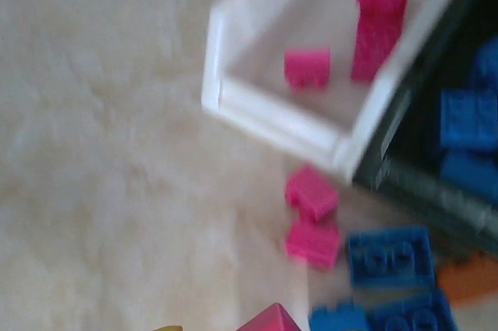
If this photo were mirrored horizontally, which would appear on the right, the pink lego at (307, 67) or the small orange-brown plastic brick at (475, 278)?
the pink lego

From the camera's angle, does the small orange-brown plastic brick at (475, 278) head right if it's pushed at the pink lego at (307, 67)?
no

Trimming the image from the top edge downward, which of the pink lego at (307, 67) or the small orange-brown plastic brick at (475, 278) stays visible longer?
the small orange-brown plastic brick

Which of the small orange-brown plastic brick at (475, 278) or the pink lego at (307, 67) survives longer if the picture is cropped downward from its top?
the small orange-brown plastic brick

